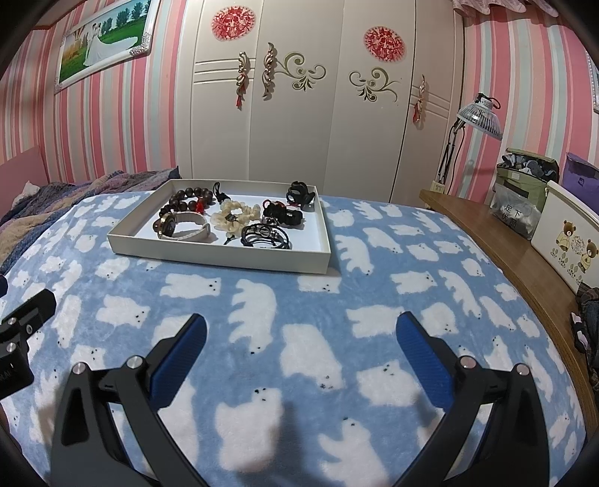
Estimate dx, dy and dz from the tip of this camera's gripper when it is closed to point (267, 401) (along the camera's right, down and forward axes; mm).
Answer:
(-27, 89, 25)

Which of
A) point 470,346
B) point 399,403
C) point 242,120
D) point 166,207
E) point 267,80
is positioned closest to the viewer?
point 399,403

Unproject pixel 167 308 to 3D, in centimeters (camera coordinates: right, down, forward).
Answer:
(-14.5, 6.8, 21.5)

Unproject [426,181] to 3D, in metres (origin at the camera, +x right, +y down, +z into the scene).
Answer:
(0.759, -0.386, 1.200)

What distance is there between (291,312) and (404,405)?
0.492 ft

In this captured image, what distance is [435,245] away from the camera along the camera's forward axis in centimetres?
38.4

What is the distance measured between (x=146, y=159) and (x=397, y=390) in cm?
209.4

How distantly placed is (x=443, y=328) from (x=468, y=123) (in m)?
0.705

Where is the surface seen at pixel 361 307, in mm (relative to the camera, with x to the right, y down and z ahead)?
(71, 71, 253)

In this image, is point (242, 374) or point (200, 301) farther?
point (200, 301)

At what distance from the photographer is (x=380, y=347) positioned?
8.16 inches

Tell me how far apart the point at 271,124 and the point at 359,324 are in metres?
1.035

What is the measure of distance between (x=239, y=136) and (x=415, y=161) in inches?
37.86

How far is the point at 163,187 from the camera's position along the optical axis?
412 mm

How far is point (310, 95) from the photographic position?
93.1 centimetres

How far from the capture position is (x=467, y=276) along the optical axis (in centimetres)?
31.1

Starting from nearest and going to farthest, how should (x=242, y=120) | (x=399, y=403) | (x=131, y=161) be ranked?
(x=399, y=403)
(x=242, y=120)
(x=131, y=161)

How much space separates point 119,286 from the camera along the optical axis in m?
0.224

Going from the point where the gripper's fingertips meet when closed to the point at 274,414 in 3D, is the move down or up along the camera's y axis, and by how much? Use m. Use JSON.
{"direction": "down", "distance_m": 0.095}

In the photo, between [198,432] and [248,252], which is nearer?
[198,432]

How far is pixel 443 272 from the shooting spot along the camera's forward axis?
0.315 meters

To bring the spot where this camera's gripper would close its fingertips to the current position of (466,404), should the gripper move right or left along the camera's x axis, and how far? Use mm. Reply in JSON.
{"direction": "right", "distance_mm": 46}

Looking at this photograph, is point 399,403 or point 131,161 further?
point 131,161

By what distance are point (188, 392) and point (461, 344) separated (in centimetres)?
28.9

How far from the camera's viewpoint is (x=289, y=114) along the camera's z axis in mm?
977

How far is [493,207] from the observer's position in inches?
26.21

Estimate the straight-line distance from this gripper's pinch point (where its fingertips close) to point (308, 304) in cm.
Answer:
12.5
